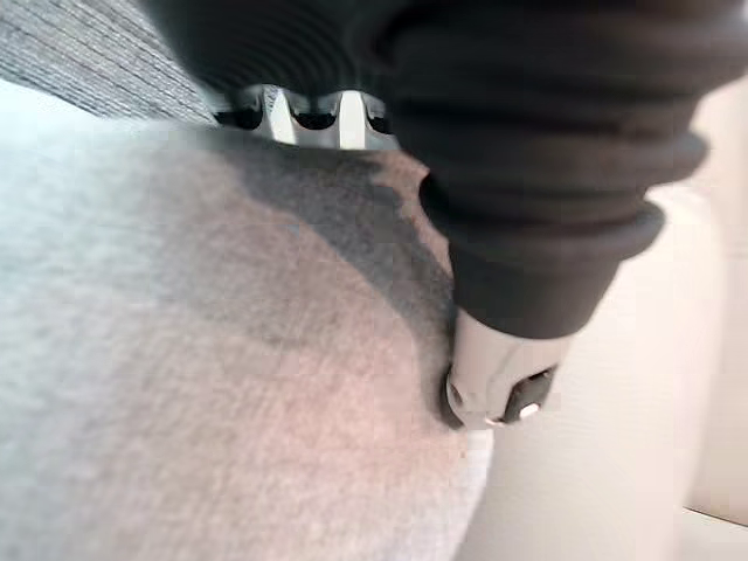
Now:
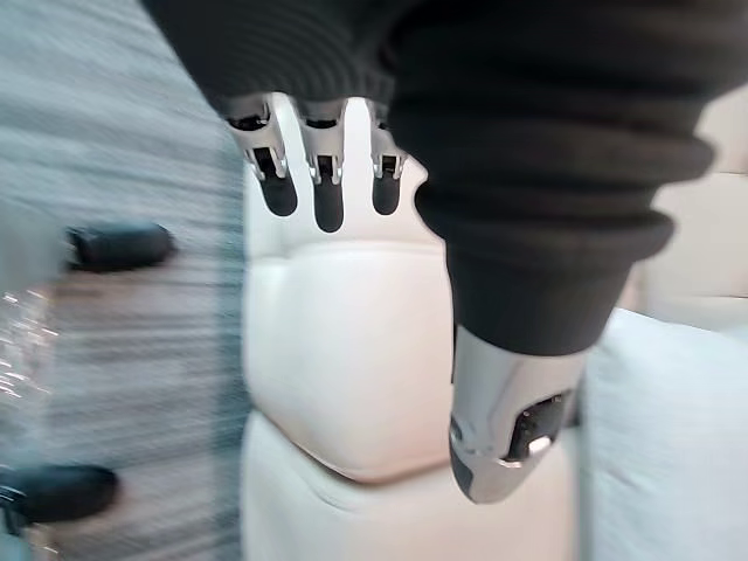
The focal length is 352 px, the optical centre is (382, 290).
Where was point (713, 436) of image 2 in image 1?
out of view
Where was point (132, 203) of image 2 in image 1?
out of view
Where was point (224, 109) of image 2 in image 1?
on the gripper
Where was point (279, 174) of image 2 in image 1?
moved
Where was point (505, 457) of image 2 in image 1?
on the gripper
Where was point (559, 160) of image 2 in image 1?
on the gripper
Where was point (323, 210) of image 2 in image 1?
moved
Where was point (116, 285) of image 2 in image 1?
out of view
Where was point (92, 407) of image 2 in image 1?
out of view
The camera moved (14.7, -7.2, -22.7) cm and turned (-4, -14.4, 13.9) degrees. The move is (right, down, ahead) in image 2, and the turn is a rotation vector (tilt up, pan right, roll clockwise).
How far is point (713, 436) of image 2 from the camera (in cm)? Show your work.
In image 1: out of view, so can't triangulate
Estimated depth ≈ 35.2 cm
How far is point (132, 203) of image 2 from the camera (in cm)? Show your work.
In image 1: out of view, so can't triangulate
Estimated depth ≈ 54.1 cm
